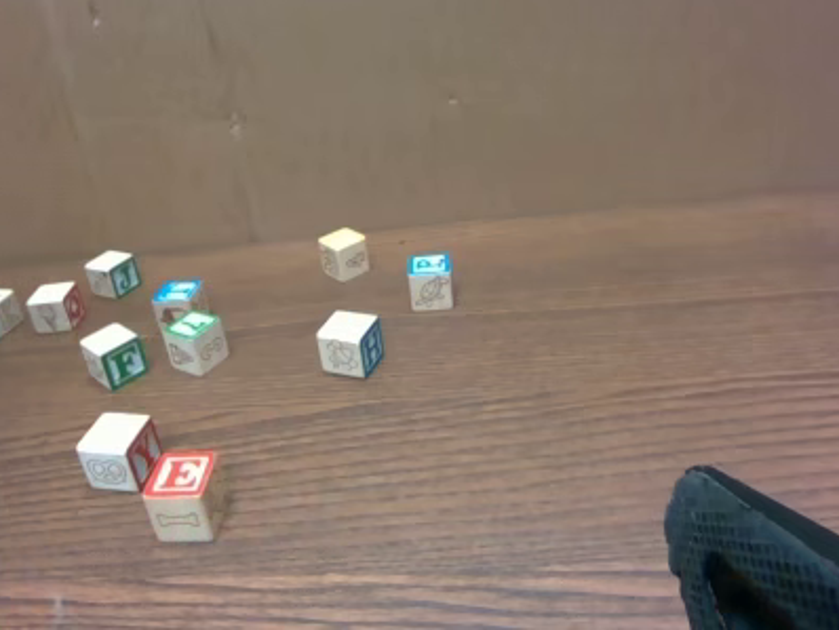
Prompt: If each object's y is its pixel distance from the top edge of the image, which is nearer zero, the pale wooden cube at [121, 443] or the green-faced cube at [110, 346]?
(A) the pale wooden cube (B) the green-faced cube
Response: (B)

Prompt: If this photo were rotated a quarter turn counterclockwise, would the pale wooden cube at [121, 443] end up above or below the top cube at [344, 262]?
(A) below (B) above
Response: (A)

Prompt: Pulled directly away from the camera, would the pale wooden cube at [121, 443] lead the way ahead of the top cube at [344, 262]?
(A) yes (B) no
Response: (B)

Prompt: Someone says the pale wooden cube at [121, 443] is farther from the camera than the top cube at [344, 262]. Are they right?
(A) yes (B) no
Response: (B)

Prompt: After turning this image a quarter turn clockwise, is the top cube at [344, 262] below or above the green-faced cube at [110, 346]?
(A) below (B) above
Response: (A)

